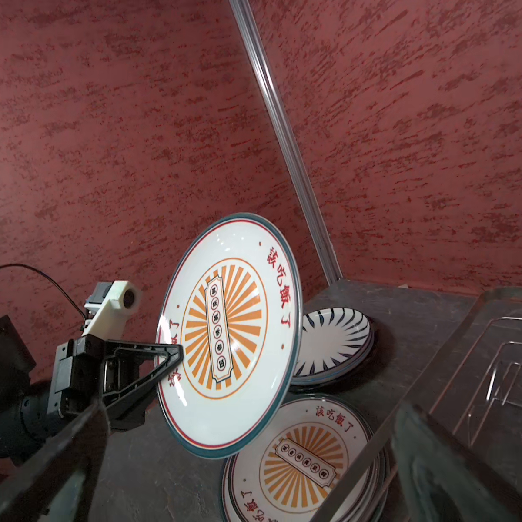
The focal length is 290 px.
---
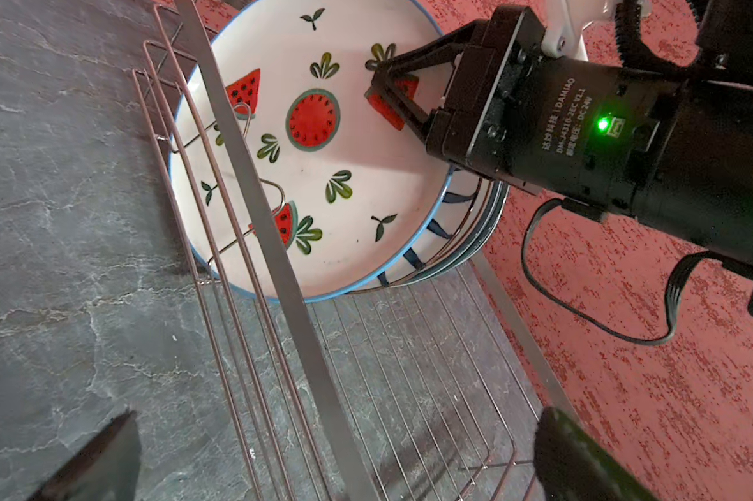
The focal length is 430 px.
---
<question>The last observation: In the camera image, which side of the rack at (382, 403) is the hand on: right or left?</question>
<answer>Left.</answer>
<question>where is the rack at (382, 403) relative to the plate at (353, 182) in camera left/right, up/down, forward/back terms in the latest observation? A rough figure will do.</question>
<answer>Right by 0.03 m, then down by 0.18 m, then forward by 0.10 m.</answer>
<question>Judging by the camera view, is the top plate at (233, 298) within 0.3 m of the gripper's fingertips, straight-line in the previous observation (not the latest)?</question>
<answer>Yep.</answer>
